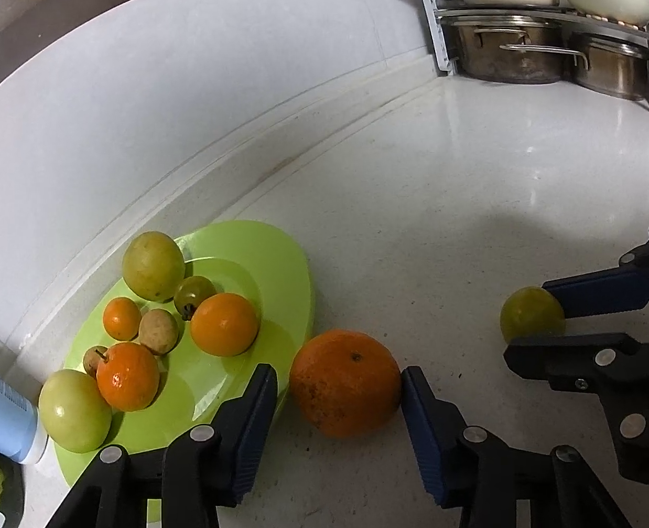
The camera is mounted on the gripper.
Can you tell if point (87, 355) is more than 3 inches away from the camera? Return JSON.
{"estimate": true}

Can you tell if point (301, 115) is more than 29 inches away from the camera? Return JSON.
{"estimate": false}

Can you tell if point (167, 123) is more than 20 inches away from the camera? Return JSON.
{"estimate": false}

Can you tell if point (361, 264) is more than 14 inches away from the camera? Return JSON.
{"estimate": false}

